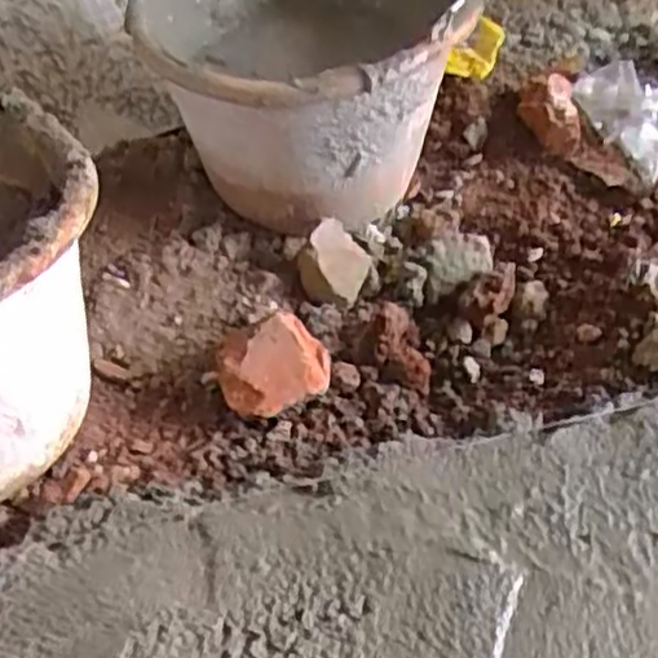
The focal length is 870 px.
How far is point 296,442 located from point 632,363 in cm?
25.5

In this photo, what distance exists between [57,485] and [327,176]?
0.305 metres

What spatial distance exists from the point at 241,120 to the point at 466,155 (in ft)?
0.911

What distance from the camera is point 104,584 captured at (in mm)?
507

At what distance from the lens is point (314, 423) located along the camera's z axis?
0.641 m

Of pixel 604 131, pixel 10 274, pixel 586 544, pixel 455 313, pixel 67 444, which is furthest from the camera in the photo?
pixel 604 131

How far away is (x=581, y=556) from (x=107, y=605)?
268 millimetres

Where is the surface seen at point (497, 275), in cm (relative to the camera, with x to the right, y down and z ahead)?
(13.5, -4.3, 69.7)

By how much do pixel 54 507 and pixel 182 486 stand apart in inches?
3.11

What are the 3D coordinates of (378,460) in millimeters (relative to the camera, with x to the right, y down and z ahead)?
(32, 85, 567)

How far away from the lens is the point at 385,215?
0.794 m

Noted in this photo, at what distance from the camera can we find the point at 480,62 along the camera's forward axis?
0.945m

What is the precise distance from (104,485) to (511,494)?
260mm

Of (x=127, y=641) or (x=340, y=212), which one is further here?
(x=340, y=212)

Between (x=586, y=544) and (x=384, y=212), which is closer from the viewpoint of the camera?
(x=586, y=544)

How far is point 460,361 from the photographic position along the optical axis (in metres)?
0.689

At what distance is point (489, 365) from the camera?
26.94 inches

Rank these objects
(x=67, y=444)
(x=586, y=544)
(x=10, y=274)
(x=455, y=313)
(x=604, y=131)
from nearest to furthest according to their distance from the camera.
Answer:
(x=10, y=274) → (x=586, y=544) → (x=67, y=444) → (x=455, y=313) → (x=604, y=131)

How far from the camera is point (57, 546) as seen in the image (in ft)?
1.751

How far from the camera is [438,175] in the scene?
85.7 cm

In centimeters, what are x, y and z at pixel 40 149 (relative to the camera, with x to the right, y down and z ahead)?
(-18.2, -11.4, 56.3)

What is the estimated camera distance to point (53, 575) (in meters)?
0.518

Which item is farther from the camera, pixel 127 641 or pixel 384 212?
pixel 384 212
